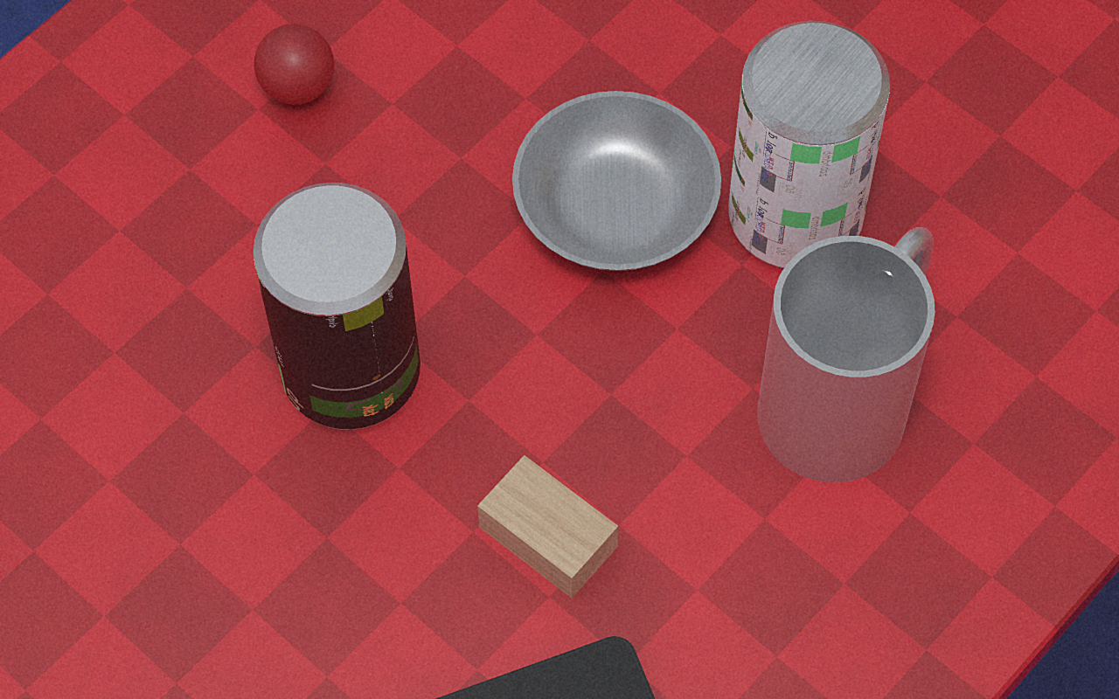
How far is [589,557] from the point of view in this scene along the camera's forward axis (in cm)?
111.9

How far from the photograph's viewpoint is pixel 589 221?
1.222 metres

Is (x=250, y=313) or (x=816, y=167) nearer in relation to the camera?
(x=816, y=167)

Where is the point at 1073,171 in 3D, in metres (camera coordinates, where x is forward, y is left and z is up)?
(1.238, -0.254, 0.088)

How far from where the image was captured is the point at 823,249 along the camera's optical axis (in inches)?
43.19

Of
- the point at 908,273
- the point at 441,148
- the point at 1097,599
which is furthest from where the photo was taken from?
the point at 1097,599

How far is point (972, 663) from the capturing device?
44.12 inches

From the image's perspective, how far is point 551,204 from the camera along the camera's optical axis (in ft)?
4.015

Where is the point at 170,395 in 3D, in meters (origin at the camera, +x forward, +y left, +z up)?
(1.184, 0.184, -0.022)

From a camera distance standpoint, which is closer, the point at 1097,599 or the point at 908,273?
the point at 908,273

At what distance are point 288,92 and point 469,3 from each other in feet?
0.375

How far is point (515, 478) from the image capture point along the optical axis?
113.7 cm

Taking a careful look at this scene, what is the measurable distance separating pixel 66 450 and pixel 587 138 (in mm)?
294

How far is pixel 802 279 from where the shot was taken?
43.76 inches

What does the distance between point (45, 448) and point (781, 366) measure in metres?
0.347

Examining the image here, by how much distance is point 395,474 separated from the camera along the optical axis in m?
1.165
